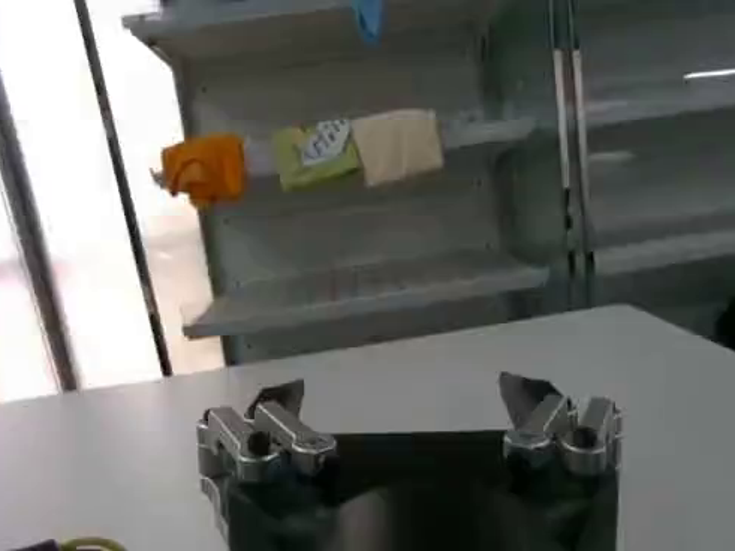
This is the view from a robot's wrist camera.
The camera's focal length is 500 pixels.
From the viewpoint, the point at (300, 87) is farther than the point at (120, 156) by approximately 44.4 centimetres.
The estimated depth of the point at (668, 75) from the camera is 147.9 centimetres.
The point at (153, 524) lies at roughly 34.9 centimetres from the camera.
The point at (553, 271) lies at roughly 119.3 centimetres from the camera.
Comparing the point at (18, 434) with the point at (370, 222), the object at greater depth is the point at (370, 222).
